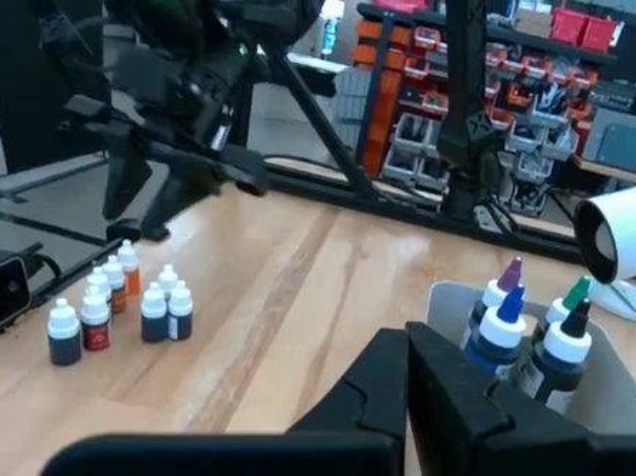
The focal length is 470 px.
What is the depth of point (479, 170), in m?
0.678
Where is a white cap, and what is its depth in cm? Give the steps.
Pixel: (63, 316)
Opposite edges: (62, 299), (62, 338)
Apparent size = 338 - 299 = 39 px
Real size ≈ 2.6 cm
Depth = focal length × real size / apparent size = 470 × 2.6 / 39 = 31.3 cm
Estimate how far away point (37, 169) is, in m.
2.513
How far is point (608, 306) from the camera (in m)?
0.580
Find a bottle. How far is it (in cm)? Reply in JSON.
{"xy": [552, 372], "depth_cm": 30.5}
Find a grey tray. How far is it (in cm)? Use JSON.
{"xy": [609, 408], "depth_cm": 32.3}
